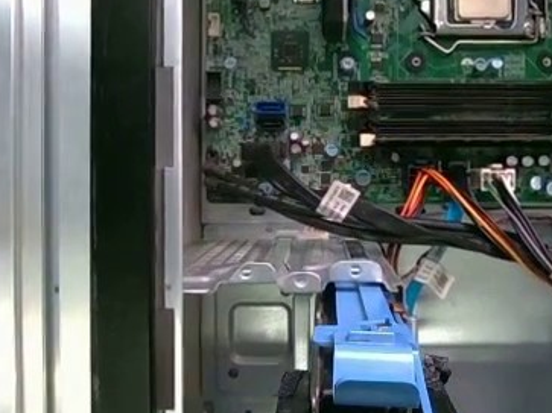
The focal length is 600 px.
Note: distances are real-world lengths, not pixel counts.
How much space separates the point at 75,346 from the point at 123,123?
0.756ft

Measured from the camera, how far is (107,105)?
0.612ft

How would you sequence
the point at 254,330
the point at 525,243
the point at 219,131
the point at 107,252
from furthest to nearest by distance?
1. the point at 254,330
2. the point at 219,131
3. the point at 525,243
4. the point at 107,252

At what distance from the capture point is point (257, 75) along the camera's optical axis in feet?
1.111

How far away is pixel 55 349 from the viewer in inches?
14.86

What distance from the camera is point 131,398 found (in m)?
0.192

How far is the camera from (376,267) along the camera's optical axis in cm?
19.9

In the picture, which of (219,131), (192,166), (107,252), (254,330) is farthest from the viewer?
(254,330)

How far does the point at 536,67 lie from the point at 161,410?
26.7 cm

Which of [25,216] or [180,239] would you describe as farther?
[25,216]

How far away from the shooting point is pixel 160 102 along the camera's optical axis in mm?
190

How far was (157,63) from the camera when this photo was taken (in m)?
0.190

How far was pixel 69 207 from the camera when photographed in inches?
14.66

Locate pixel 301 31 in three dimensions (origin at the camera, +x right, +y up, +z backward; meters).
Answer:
(0.015, 0.100, -0.336)

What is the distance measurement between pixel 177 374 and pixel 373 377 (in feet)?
0.308

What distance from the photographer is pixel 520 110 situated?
12.73 inches

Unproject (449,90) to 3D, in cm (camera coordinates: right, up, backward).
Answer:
(9.7, 6.5, -32.5)

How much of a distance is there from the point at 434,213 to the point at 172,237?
7.58 inches

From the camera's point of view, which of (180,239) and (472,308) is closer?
(180,239)

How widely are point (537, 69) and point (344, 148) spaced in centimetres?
12.0

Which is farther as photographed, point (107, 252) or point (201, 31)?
point (201, 31)

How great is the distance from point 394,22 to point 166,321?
221 mm

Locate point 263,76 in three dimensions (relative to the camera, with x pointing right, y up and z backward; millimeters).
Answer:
(-7, 74, -338)
